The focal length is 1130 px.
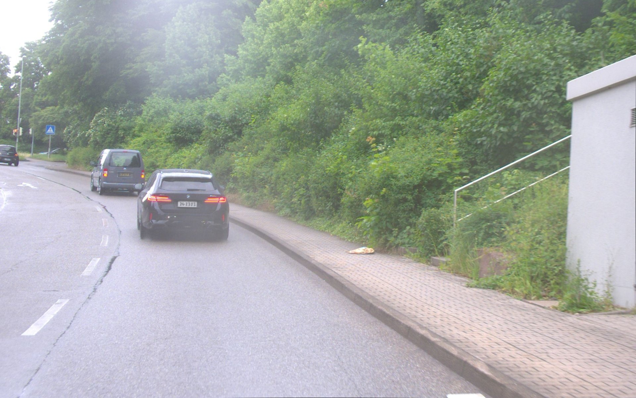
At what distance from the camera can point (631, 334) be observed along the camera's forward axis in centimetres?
1037

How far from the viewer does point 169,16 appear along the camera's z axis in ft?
242

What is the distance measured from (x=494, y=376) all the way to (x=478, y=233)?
8466 mm

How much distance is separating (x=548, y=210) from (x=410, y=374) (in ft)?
25.1

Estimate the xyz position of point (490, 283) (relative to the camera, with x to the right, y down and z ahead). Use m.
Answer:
(2.23, 1.12, 14.52)

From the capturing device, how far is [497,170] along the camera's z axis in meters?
20.4

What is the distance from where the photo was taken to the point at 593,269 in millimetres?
13436

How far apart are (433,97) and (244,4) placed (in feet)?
151

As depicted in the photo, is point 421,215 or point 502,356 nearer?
point 502,356

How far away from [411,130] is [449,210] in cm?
726

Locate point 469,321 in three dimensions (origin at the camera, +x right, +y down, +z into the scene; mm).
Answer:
(1482, 1212, 10949)

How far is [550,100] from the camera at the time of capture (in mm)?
19282

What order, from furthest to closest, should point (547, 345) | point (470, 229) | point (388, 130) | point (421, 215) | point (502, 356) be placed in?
point (388, 130) > point (421, 215) > point (470, 229) > point (547, 345) > point (502, 356)

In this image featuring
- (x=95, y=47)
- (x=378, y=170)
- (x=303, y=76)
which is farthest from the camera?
(x=95, y=47)

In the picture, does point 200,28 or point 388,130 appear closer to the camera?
point 388,130

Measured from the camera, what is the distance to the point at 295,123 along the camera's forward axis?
32739 millimetres

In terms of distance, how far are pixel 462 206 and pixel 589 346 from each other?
7440mm

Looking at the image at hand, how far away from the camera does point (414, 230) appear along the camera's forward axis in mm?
20491

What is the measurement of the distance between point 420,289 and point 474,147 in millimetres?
7189

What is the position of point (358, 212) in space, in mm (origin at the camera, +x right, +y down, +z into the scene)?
(925, 369, 24829)

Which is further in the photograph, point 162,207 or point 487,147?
point 162,207

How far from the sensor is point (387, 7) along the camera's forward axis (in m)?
38.7

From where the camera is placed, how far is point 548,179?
1658cm
